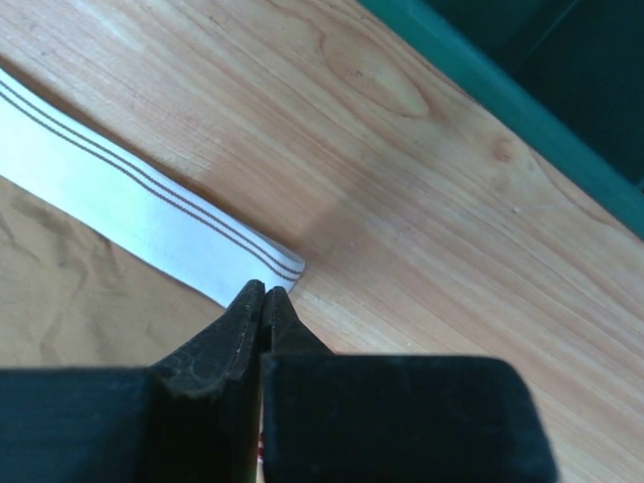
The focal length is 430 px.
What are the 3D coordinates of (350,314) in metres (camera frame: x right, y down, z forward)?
(0.012, 0.032, 0.192)

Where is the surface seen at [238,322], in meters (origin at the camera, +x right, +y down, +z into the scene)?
(-0.020, 0.020, 0.104)

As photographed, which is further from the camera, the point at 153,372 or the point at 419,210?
the point at 419,210

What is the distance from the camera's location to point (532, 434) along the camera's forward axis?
32 millimetres

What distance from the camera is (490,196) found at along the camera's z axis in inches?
6.61

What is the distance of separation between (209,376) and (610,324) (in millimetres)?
193

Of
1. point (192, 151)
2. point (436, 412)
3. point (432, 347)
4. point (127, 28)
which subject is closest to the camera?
point (436, 412)

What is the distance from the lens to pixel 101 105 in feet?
0.477

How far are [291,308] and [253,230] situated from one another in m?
0.059

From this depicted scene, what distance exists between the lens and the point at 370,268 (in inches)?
7.12

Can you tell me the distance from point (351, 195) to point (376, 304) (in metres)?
0.052

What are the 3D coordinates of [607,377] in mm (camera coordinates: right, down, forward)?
(133, 64, 214)

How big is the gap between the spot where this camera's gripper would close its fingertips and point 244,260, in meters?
0.027

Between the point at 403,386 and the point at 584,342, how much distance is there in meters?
0.205

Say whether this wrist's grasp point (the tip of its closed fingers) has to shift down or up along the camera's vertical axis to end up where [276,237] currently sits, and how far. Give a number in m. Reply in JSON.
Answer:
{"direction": "up", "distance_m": 0.019}

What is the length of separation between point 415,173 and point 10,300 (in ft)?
0.597

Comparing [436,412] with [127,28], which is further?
[127,28]

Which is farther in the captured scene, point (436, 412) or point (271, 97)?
point (271, 97)

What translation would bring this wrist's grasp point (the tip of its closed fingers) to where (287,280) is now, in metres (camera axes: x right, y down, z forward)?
(0.005, -0.002, 0.026)

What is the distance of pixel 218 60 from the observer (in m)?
0.141

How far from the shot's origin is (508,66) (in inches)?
5.62

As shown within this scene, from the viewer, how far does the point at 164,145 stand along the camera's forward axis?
6.03 inches

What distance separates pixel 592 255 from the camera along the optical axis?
182 mm

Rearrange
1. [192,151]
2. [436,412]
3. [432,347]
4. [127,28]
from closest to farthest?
[436,412]
[127,28]
[192,151]
[432,347]

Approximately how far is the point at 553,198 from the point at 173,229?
145 mm

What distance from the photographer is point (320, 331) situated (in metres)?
0.196

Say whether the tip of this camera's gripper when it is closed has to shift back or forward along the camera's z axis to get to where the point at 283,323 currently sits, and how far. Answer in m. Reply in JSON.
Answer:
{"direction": "back", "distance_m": 0.046}
